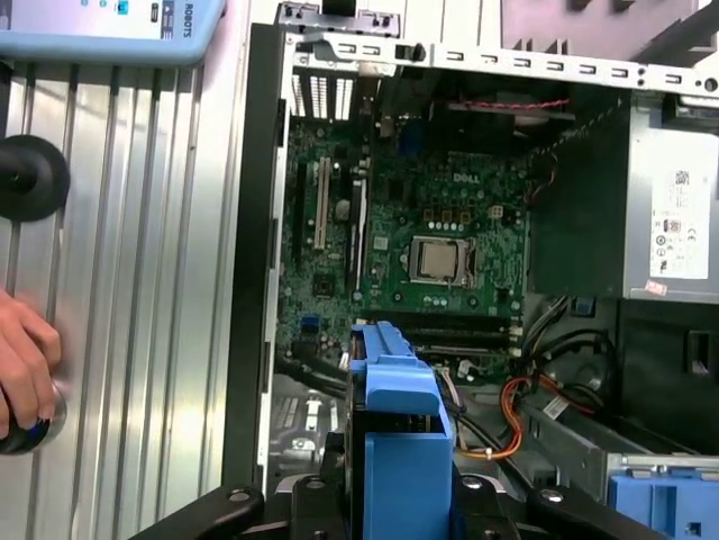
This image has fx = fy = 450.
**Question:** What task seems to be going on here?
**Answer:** Taking apart or assembling a desktop computer

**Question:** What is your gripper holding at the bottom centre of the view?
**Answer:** A blue plastic drive caddy

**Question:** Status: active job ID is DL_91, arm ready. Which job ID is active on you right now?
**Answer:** DL_91

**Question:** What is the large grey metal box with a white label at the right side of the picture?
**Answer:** It is the computer's power supply unit.

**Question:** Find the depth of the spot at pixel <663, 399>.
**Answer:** 379 mm

